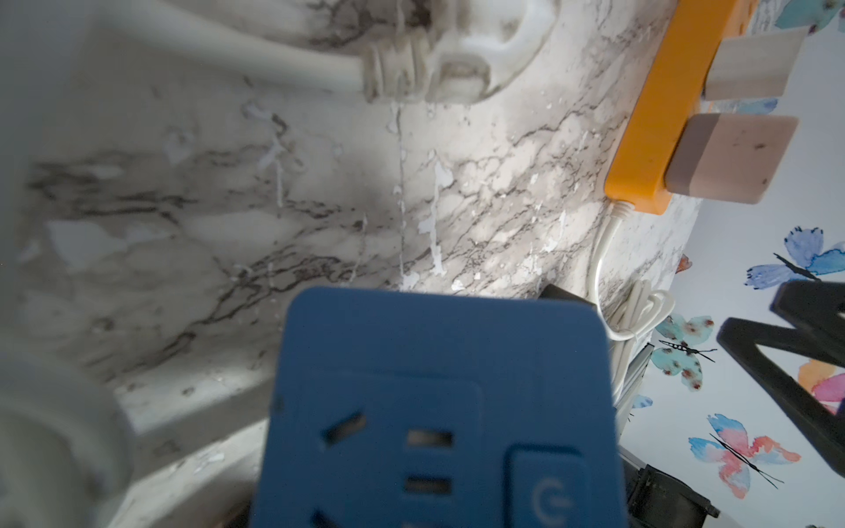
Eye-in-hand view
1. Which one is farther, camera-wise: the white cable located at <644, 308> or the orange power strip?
white cable
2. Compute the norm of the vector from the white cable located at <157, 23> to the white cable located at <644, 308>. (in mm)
399
